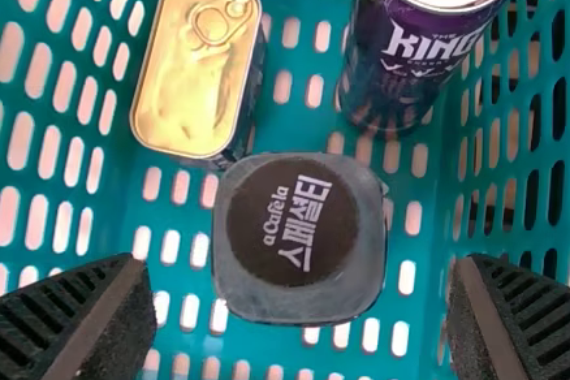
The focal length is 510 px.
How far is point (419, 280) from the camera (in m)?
0.312
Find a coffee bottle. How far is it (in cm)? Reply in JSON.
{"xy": [298, 238], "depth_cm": 15.1}
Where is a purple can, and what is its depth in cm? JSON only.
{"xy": [420, 35], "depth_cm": 18.2}
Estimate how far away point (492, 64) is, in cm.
25.9
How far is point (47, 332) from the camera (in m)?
0.089
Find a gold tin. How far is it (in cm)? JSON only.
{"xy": [194, 68], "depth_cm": 26.7}
